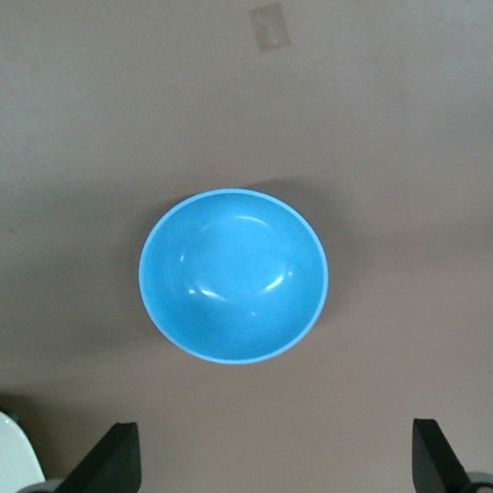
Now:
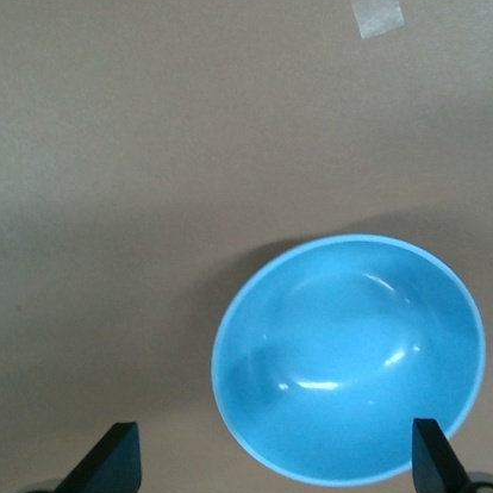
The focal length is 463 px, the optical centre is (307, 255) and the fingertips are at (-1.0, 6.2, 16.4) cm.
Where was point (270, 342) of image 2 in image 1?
[185, 263]
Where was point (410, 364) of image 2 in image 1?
[282, 289]
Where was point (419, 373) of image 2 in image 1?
[287, 295]
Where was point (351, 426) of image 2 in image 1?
[242, 328]
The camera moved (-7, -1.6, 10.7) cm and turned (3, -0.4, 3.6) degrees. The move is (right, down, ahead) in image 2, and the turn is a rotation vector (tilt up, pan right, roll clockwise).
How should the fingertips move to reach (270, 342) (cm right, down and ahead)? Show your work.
Match in image 1: (185, 263)
Lens distortion: small
With the camera's turn undone = (185, 263) rotated by (-3, 0.4, -3.6) degrees = (190, 295)
Parallax in x = 190 − 270 = -80 px
Pixels from centre = 190 − 307 = -117 px
Depth = (focal length × move right − pixels from centre × move ahead) / parallax = (463 × (-7) − (-117) × 10.7) / (-80) = (-3241 − (-1251.9)) / (-80) = -1989.1 / (-80) = 24.9 cm
Right of the camera = (x − centre x) × depth / focal length = (270 − 307) × 24.9 / 463 = -2.0 cm
Down from the camera = (y − centre y) × depth / focal length = (342 − 255) × 24.9 / 463 = 4.7 cm
From the fingertips = (right, down, depth) − fingertips = (-2.0, 4.7, 24.9) − (-1.0, 6.2, 16.4) = (-1.0, -1.5, 8.5) cm
Would closing now pinch that exact spot? no
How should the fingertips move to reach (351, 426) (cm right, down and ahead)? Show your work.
Match in image 1: (242, 328)
Lens distortion: small
With the camera's turn undone = (242, 328) rotated by (-3, 0.4, -3.6) degrees = (250, 357)
Parallax in x = 250 − 351 = -101 px
Pixels from centre = 250 − 307 = -57 px
Depth = (focal length × move right − pixels from centre × move ahead) / parallax = (463 × (-7) − (-57) × 10.7) / (-101) = (-3241 − (-609.9)) / (-101) = -2631.1 / (-101) = 26.1 cm
Right of the camera = (x − centre x) × depth / focal length = (351 − 307) × 26.1 / 463 = 2.5 cm
Down from the camera = (y − centre y) × depth / focal length = (426 − 255) × 26.1 / 463 = 9.6 cm
From the fingertips = (right, down, depth) − fingertips = (2.5, 9.6, 26.1) − (-1.0, 6.2, 16.4) = (3.5, 3.4, 9.7) cm
Would closing now pinch that exact spot? no
